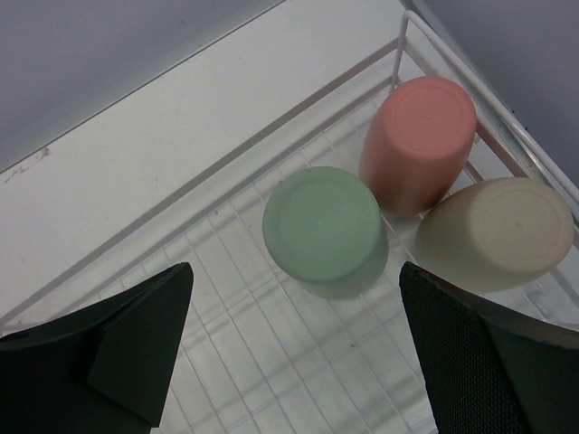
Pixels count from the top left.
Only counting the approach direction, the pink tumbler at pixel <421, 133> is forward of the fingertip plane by 3.4 inches.
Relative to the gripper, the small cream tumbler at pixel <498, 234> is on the right.
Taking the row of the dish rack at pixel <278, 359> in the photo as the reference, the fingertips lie above it.
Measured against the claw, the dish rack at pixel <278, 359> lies left.
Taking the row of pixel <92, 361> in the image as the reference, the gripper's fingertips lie above it.
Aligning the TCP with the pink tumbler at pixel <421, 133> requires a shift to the right.
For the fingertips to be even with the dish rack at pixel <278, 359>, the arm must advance 1.4 inches.
